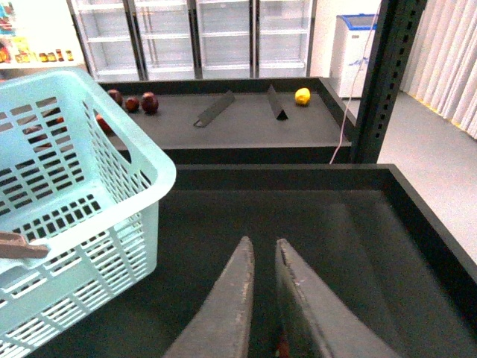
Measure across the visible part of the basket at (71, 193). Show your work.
Physical span ≈ 28.6 cm
Opposite edges: (87, 75), (87, 314)
Span in the image = 314 − 75 = 239 px
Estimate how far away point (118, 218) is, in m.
0.226
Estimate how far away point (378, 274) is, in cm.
57.4
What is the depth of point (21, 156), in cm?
41.1
